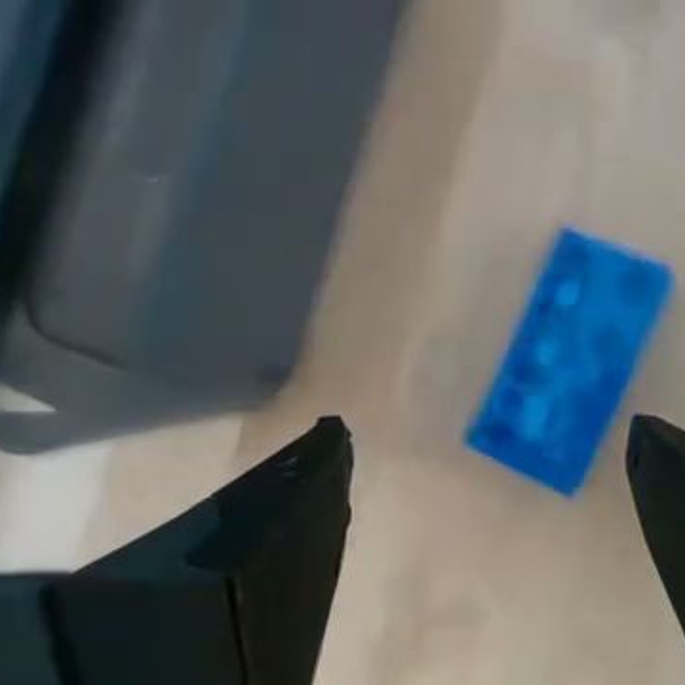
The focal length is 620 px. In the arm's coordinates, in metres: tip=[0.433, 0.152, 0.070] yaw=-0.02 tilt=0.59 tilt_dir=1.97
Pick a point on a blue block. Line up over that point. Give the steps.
Blue block: pixel (571, 358)
Where the gripper would land: (528, 459)
Offset right in the picture ≈ 0.011 m
Offset up in the picture ≈ 0.025 m
Picture right, in the arm's axes = (cos(yaw), sin(yaw)) = (cos(-0.02), sin(-0.02)) = (1.000, -0.020)
Picture up, in the arm's axes = (-sin(yaw), cos(yaw)) = (0.020, 1.000)
Move = offset right · picture right + offset up · picture up = 0.011 · (1.000, -0.020) + 0.025 · (0.020, 1.000) = (0.011, 0.025) m
New position = tip + move = (0.433, 0.152) + (0.011, 0.025) = (0.444, 0.177) m
Distance to move = √(0.011² + 0.025²) = 0.027 m
Already lined up (within 0.02 m)? 0.027 ≥ 0.02, so no
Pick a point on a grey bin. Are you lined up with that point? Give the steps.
Grey bin: pixel (166, 191)
Where the gripper would land: (528, 459)
Offset right in the picture ≈ -0.128 m
Offset up in the picture ≈ 0.094 m
Picture right, in the arm's axes = (cos(yaw), sin(yaw)) = (cos(-0.02), sin(-0.02)) = (1.000, -0.020)
Picture up, in the arm's axes = (-sin(yaw), cos(yaw)) = (0.020, 1.000)
Move = offset right · picture right + offset up · picture up = -0.128 · (1.000, -0.020) + 0.094 · (0.020, 1.000) = (-0.126, 0.097) m
New position = tip + move = (0.433, 0.152) + (-0.126, 0.097) = (0.307, 0.249) m
Distance to move = √((-0.126)² + 0.097²) = 0.159 m
Lined up (within 0.02 m)? 0.159 ≥ 0.02, so no
